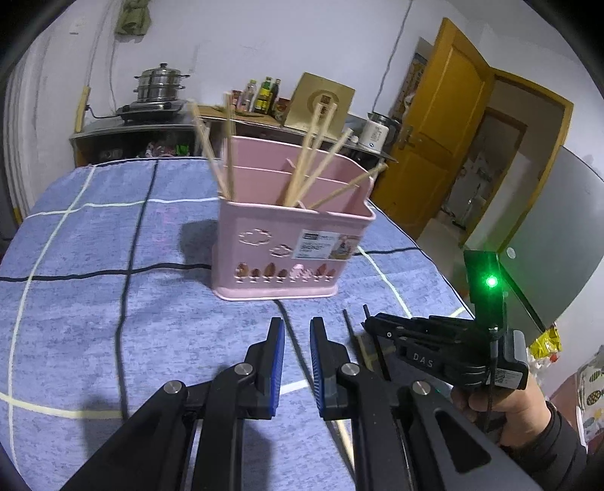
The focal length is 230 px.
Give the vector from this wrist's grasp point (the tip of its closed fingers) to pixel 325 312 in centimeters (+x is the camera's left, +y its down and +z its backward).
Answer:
(-3.0, 1.8, -12.2)

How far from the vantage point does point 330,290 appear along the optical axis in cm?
27.3

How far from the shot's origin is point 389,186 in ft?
4.895

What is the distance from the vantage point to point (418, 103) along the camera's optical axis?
107.5 centimetres

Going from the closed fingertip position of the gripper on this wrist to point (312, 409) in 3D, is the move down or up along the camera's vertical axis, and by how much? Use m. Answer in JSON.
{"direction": "down", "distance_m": 0.088}

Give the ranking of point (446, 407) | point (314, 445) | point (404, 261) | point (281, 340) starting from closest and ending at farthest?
point (446, 407)
point (281, 340)
point (314, 445)
point (404, 261)

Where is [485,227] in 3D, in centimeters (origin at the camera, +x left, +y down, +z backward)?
(-242.2, -47.9, -227.0)

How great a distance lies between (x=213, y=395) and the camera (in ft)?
0.210

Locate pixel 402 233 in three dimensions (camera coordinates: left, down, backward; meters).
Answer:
(-0.228, -0.069, -0.472)

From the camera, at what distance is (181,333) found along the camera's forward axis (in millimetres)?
183

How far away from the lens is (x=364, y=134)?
1168 mm

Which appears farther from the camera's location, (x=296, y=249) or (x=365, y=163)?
(x=365, y=163)

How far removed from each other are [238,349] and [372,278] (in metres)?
0.210

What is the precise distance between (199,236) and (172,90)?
3.652 feet

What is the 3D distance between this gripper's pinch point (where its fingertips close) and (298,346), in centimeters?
9.3

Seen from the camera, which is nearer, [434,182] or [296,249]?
[296,249]

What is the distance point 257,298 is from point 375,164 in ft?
4.513

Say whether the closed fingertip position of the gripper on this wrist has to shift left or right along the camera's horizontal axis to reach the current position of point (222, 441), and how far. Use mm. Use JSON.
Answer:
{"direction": "left", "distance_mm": 21}

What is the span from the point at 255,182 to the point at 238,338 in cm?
14.3

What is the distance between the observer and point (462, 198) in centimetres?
309.6

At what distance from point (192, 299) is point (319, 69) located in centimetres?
163.2

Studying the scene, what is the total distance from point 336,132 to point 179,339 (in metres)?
1.225

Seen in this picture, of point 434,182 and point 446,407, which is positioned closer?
point 446,407

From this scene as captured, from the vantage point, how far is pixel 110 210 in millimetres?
264

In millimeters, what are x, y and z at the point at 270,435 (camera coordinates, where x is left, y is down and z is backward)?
(23, 133, -143)

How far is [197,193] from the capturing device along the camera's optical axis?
36.1 cm

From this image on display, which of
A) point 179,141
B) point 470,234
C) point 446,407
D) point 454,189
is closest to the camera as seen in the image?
point 446,407
